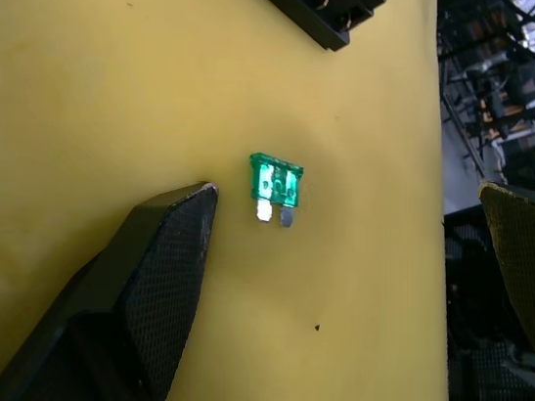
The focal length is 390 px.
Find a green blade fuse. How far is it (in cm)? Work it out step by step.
Location: (275, 188)
Opposite edges: (266, 221), (277, 159)
Size in pixels = √((277 − 266)² + (221 − 159)²) = 63 px
Actual size ≈ 1.7 cm
Distance from the camera = focal length × actual size / size in pixels = 390 × 1.7 / 63 = 10.5 cm
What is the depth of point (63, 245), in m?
0.066
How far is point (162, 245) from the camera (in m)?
0.065
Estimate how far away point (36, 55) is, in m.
0.070
